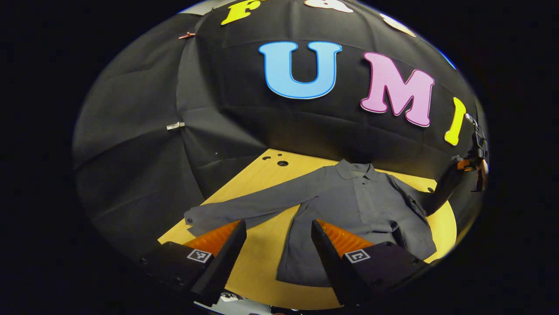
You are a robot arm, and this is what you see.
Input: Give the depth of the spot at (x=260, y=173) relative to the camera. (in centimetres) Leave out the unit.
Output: 61.5
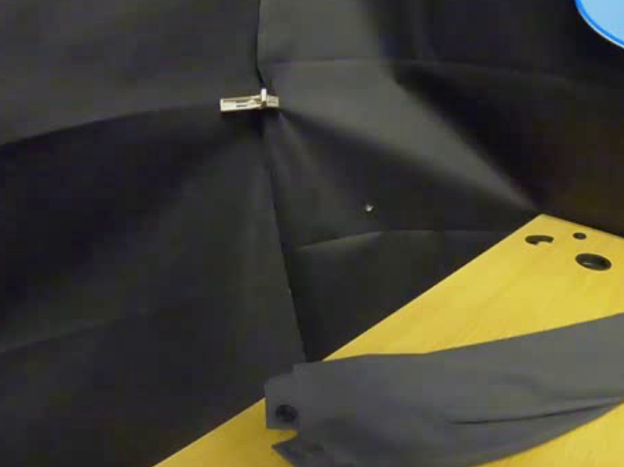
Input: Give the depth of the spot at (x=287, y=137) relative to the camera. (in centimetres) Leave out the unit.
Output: 73.4
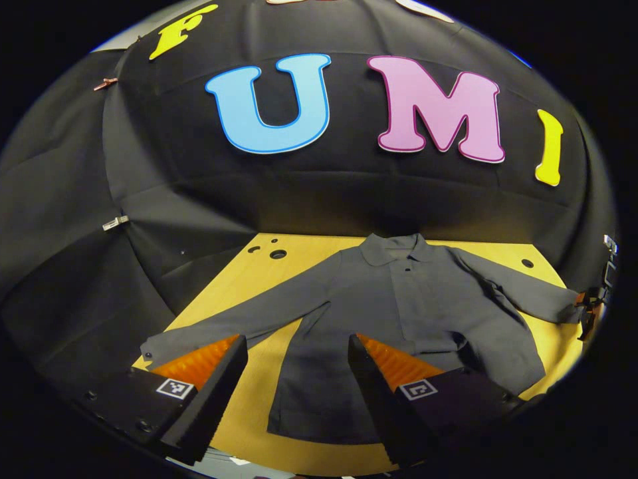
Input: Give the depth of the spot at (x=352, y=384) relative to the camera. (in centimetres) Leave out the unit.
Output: 24.4
